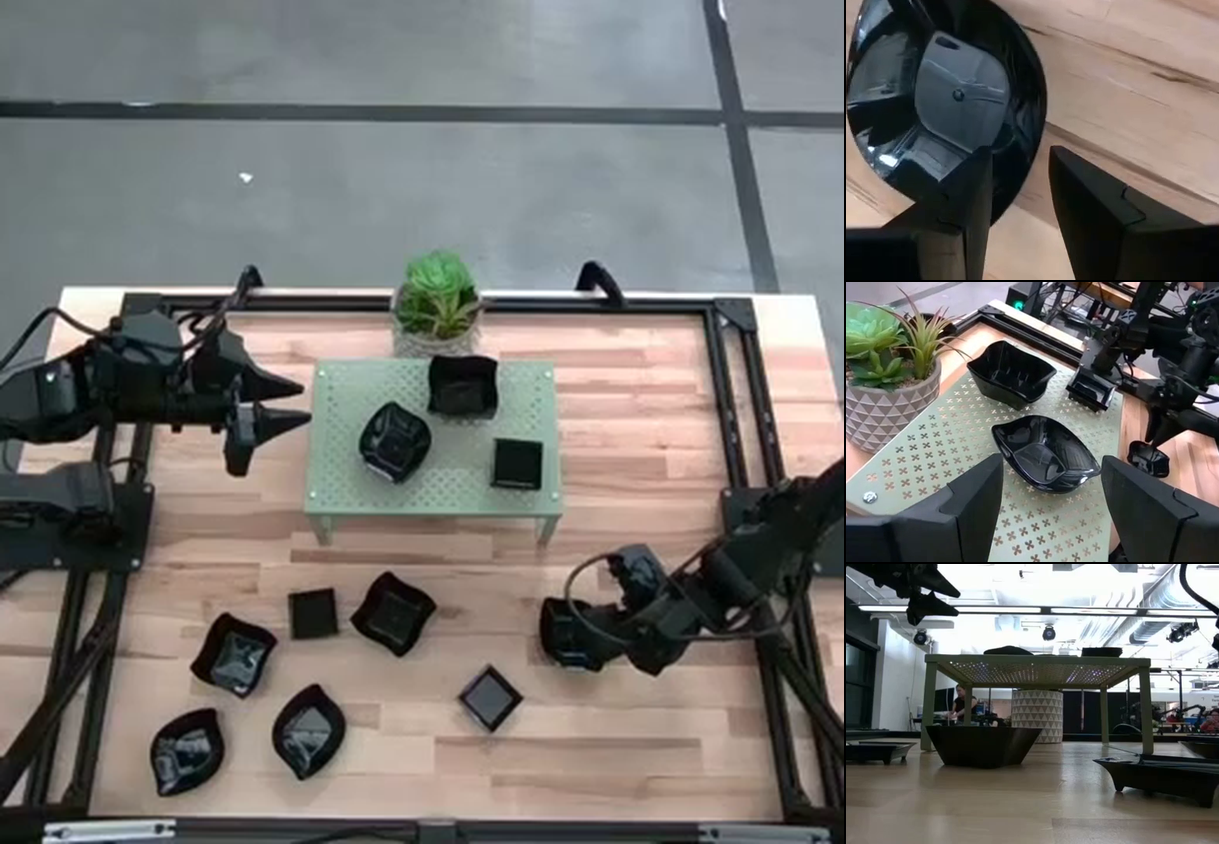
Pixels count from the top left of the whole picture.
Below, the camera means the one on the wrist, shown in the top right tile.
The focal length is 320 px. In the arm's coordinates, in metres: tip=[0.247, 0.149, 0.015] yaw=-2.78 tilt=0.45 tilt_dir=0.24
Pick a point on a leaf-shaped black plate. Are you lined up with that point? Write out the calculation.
Leaf-shaped black plate: at (944, 103)
Going straight down, the gripper lands at: (1031, 150)
Gap right in the image ≈ -0.035 m
Gap up in the image ≈ 0.013 m
Image right, in the arm's axes = (cos(yaw), sin(yaw)) = (cos(-2.78), sin(-2.78)) = (-0.935, -0.354)
Image up, in the arm's axes = (-sin(yaw), cos(yaw)) = (0.354, -0.935)
Move = gap right × image right + gap up × image up = -0.035 × (-0.935, -0.354) + 0.013 × (0.354, -0.935) = (0.037, 0.000) m
Goal = tip + move = (0.247, 0.149) + (0.037, 0.000) = (0.284, 0.149) m
Distance to move = √(0.037² + 0.000²) = 0.037 m
Lined up (within 0.02 m)? 0.037 ≥ 0.02, so no
